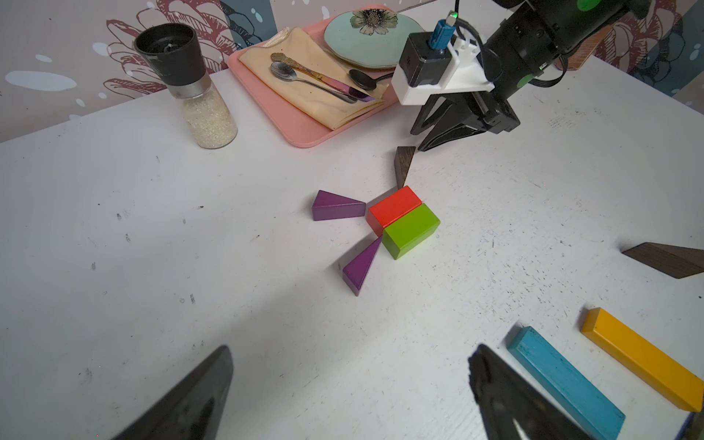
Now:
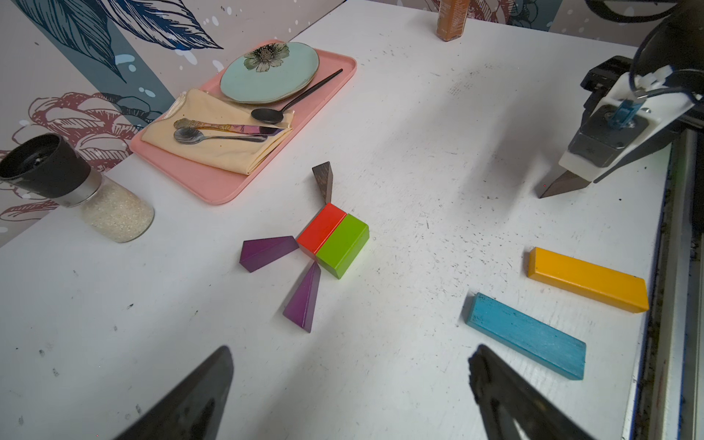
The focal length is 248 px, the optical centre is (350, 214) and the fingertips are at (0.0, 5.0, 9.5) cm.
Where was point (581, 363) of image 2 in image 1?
[616, 431]
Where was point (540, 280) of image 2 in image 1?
[593, 340]
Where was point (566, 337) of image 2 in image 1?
[607, 402]
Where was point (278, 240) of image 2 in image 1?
[350, 201]
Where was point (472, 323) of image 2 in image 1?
[516, 351]
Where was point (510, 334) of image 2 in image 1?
[551, 376]
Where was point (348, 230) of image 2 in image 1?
[419, 218]
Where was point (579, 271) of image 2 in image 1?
[638, 347]
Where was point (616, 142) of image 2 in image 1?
out of view
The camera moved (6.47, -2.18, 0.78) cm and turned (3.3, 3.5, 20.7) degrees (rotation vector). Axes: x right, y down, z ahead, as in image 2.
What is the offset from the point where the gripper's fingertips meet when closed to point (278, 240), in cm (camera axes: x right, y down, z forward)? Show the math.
Same point in image 1: (350, 201)
Lens distortion: small
Corrected for the turn = (350, 201) rotated by (-3.3, -3.5, -20.7) degrees = (333, 219)
Disparity in x = 333 - 278 = 55 px
Pixels from centre = 333 - 350 = -17 px
Depth = (focal length * move right - pixels from centre * move ahead) / disparity = (248 * 6.47 - (-17) * 0.78) / 55 = (1604.56 - (-13.26)) / 55 = 1617.82 / 55 = 29.4 cm
Right of the camera ≈ -8.6 cm
Down from the camera ≈ 2.8 cm
From the fingertips = (right, down, depth) - fingertips = (-8.6, 2.8, 29.4) - (0.0, 5.0, 9.5) = (-8.6, -2.2, 19.9) cm
Would closing now pinch that exact spot? no
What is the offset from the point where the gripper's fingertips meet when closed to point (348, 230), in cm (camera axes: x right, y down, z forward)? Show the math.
Same point in image 1: (419, 218)
Lens distortion: small
Corrected for the turn = (419, 218) rotated by (-3.3, -3.5, -20.7) degrees = (403, 210)
Disparity in x = 403 - 348 = 55 px
Pixels from centre = 403 - 350 = 53 px
Depth = (focal length * move right - pixels from centre * move ahead) / disparity = (248 * 6.47 - 53 * 0.78) / 55 = (1604.56 - 41.34) / 55 = 1563.22 / 55 = 28.4 cm
Right of the camera ≈ -0.3 cm
Down from the camera ≈ 1.7 cm
From the fingertips = (right, down, depth) - fingertips = (-0.3, 1.7, 28.4) - (0.0, 5.0, 9.5) = (-0.3, -3.3, 18.9) cm
Would closing now pinch that exact spot? no
